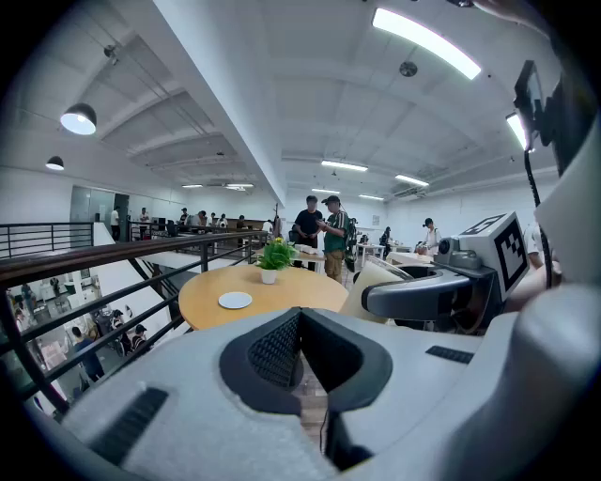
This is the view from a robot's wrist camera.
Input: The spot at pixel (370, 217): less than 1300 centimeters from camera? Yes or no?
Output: Yes
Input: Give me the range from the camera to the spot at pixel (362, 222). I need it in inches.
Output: 235.4 inches from the camera.
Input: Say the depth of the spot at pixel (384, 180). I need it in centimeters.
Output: Depth: 502.1 centimeters.
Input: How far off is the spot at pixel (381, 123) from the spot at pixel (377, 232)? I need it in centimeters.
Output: ~463.5 centimeters
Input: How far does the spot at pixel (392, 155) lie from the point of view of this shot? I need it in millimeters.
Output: I'd estimate 3409 millimeters.
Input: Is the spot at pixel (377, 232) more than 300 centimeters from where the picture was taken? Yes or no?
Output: Yes
